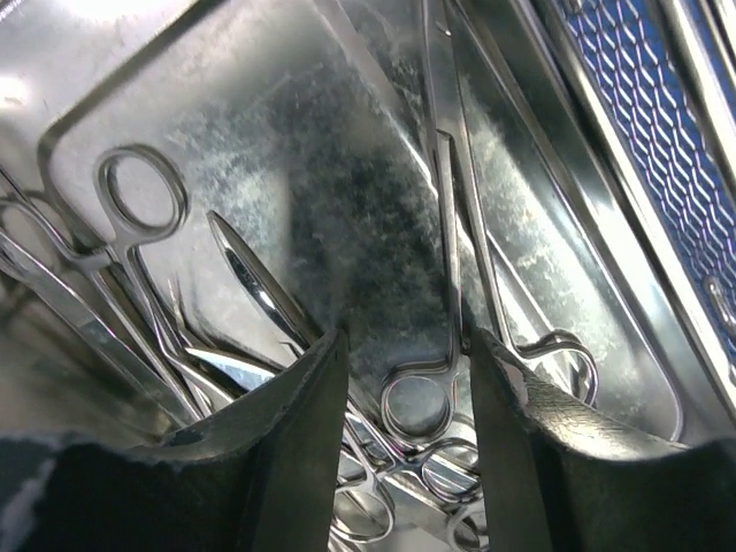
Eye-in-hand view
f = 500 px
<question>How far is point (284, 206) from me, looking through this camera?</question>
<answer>approx. 0.136 meters</answer>
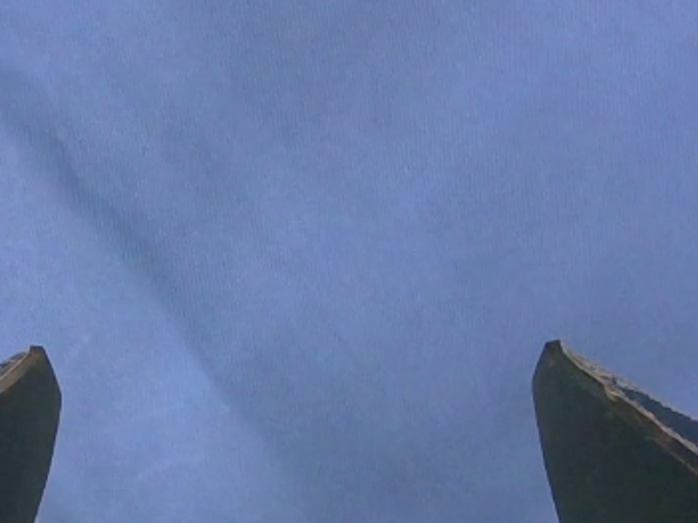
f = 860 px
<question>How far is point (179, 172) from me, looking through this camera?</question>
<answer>approx. 0.238 meters</answer>
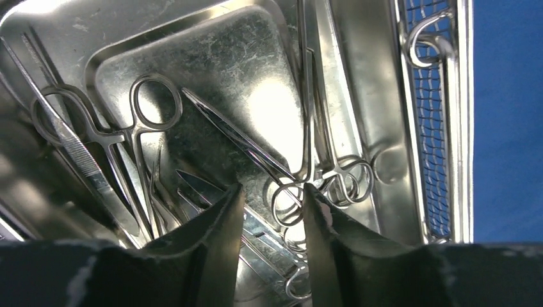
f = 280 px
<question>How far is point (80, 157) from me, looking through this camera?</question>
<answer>approx. 0.118 meters</answer>
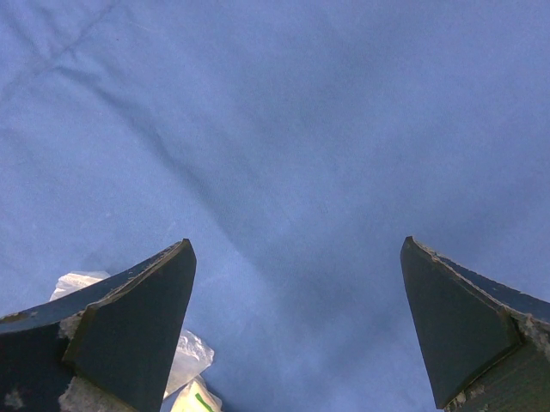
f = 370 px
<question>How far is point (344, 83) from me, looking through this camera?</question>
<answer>approx. 0.226 meters</answer>
